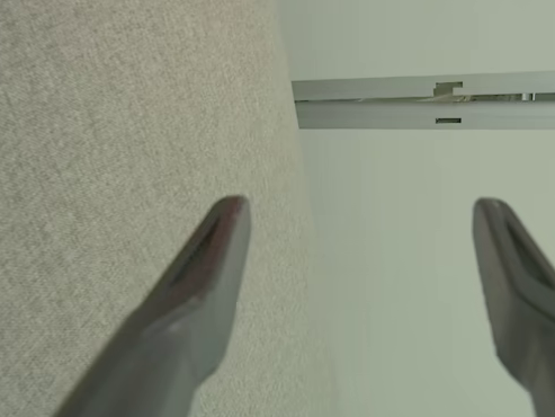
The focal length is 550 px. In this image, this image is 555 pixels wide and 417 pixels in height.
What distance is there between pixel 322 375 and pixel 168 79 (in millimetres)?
304

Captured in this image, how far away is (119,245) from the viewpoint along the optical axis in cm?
20.8

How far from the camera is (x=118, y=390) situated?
71mm

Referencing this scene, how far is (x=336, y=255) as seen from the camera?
903 mm

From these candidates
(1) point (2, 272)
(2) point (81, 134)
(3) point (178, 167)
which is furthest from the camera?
(3) point (178, 167)

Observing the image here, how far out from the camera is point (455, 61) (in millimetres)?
680

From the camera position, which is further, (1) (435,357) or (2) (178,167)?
(1) (435,357)

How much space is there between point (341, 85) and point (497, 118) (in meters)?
0.215

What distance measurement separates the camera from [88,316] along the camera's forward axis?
0.640ft

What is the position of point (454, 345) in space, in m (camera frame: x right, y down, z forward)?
(0.307, 0.237, 0.935)

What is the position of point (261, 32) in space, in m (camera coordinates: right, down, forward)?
(-0.008, -0.103, 0.320)

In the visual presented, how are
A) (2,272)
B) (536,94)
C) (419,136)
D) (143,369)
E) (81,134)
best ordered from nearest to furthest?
(143,369), (2,272), (81,134), (536,94), (419,136)

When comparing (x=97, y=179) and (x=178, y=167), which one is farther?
(x=178, y=167)

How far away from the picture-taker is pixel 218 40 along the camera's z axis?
0.271m

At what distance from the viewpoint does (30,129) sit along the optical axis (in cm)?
17.0

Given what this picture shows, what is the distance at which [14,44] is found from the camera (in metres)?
0.163

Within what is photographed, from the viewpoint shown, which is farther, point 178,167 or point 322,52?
point 322,52

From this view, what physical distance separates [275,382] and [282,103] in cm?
17.7

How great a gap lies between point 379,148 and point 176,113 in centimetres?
57.6

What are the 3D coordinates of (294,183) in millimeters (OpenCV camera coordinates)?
(13, -18, 382)

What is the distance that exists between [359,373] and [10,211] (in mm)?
951

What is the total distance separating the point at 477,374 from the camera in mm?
956

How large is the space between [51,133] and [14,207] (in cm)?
2.6
